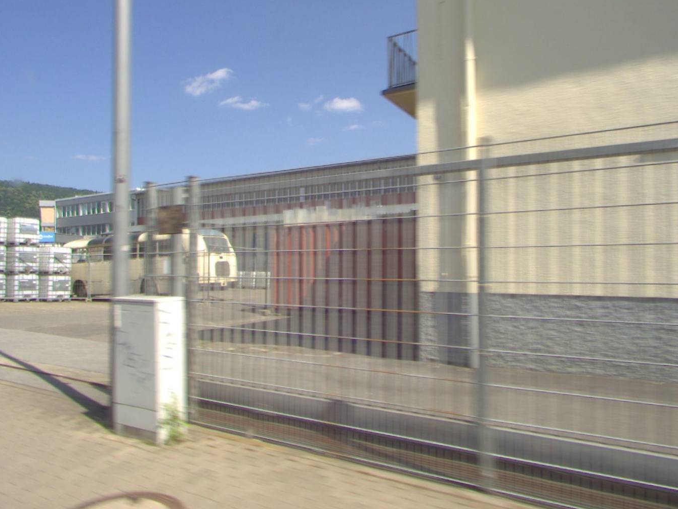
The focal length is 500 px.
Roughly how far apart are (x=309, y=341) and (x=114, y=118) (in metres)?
6.51

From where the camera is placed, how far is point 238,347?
9019 mm

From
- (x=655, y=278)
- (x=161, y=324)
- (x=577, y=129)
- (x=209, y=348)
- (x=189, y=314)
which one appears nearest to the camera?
(x=161, y=324)

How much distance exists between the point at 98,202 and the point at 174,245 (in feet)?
273

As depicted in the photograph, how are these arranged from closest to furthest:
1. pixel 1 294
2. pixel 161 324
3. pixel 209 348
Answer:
pixel 161 324, pixel 209 348, pixel 1 294

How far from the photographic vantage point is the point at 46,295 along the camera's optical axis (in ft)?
68.0

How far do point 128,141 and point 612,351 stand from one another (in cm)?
568

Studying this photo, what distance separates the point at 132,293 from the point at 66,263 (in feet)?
64.7

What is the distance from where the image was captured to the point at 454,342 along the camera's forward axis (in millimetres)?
6845

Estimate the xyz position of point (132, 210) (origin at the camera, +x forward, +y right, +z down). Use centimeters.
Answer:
(436, -184, -38)

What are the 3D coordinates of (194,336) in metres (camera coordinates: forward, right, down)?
(4.25, -1.26, 0.68)

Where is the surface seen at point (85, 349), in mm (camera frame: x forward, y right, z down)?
(8676, -4508, 1615)

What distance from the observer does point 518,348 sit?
642 centimetres

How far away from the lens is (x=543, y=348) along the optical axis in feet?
20.5

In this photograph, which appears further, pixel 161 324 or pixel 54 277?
pixel 54 277

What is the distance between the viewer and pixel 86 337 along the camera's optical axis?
33.5ft

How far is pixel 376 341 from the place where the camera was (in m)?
9.58

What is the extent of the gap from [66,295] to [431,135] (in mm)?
19643

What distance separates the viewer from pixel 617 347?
5882 mm

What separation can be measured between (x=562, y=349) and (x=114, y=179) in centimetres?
534

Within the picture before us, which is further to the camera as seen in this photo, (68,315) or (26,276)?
(26,276)

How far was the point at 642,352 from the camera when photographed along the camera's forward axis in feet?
18.9

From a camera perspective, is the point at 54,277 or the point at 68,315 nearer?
the point at 68,315
